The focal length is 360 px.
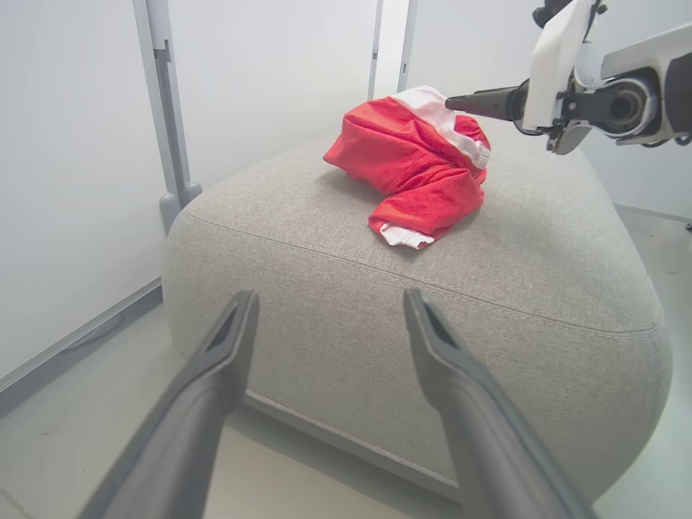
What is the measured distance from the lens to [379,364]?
0.347m

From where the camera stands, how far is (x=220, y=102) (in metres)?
0.791

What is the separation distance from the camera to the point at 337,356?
364mm

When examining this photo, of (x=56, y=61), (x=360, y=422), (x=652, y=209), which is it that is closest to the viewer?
(x=360, y=422)

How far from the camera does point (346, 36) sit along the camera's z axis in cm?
122.9

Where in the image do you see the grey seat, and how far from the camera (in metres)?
(530, 286), 0.315 metres

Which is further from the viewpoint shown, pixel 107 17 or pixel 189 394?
pixel 107 17

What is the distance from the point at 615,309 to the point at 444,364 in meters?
0.308

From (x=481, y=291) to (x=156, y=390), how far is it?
0.559 meters

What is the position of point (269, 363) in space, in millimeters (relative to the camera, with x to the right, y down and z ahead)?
(-88, 120, 411)

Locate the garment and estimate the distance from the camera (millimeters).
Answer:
(410, 161), 367 millimeters

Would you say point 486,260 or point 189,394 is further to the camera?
point 486,260

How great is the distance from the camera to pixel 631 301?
1.021 ft

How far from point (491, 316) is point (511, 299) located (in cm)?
2.3

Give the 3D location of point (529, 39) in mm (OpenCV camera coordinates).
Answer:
(595, -715, 1181)

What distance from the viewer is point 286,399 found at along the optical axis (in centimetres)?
42.9

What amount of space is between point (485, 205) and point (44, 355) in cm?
69.8

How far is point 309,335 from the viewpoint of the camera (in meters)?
0.370

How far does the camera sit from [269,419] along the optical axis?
1.851ft
